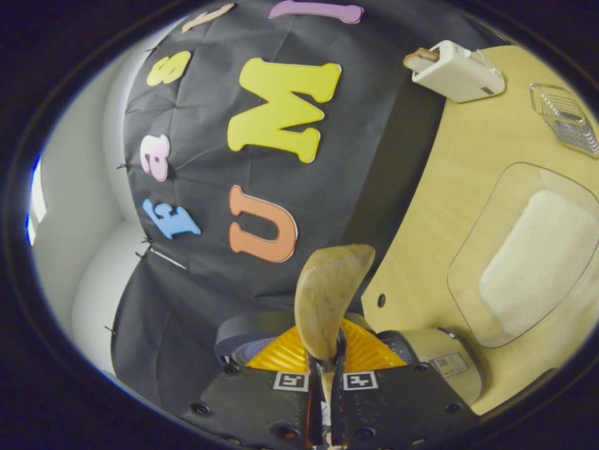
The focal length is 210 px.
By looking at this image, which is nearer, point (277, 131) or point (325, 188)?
point (277, 131)

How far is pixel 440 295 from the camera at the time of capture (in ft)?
1.223

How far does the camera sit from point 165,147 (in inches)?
25.24

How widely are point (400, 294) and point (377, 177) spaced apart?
0.427 metres

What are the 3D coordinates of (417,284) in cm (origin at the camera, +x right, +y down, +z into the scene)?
(33.3, 18.4, 49.3)

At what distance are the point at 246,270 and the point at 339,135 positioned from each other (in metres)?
0.756

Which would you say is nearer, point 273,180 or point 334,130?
point 334,130

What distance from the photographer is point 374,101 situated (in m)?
0.454

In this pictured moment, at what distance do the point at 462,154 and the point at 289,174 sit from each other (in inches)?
20.84

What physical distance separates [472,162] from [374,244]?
492 millimetres

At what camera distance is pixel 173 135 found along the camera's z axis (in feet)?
1.996

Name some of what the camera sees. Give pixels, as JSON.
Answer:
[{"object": "clear dish", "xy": [564, 119]}, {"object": "white appliance", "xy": [457, 71]}, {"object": "clear container", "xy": [532, 256]}]

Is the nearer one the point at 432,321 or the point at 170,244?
the point at 432,321

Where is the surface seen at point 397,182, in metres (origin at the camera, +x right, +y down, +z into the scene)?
(0.305, -0.162, 0.591)

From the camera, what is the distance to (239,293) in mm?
994

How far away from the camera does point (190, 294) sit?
3.067 ft

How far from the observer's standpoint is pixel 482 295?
24.4 cm

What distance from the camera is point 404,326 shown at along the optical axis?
1.536ft
